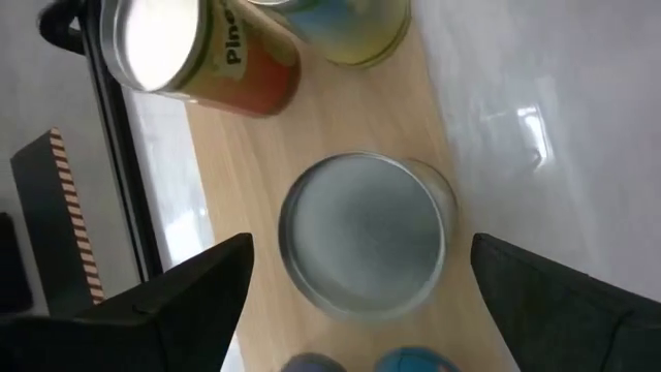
Operator: How far would I have to move to get from the can at (364, 233) to pixel (591, 163) in a straight line (cm)?
Robot: Somewhere around 18.0cm.
Operator: How far from the camera would you say pixel (398, 70) is (cm)?
Robot: 21.4cm from the camera.
Operator: Report the depth value at the can at (364, 233). In cm, please.
Robot: Maybe 13.1cm.
Operator: depth from camera for pixel (16, 87)
In cm, please.
Robot: The camera is 192.3cm from pixel (16, 87).
Operator: How far is pixel (631, 171) from me, looking through this camera (cm)?
Robot: Roughly 20.8cm.
Operator: For pixel (485, 171) and pixel (486, 339), how much farther from the camera is the first (cm)?
Robot: Looks like 3.5cm.
Operator: Does pixel (591, 163) lie beyond 10cm of the camera?
Robot: yep
Operator: I'd like to know the distance between pixel (485, 171) and pixel (486, 339). In cm, please.
Robot: They're about 11.2cm apart.
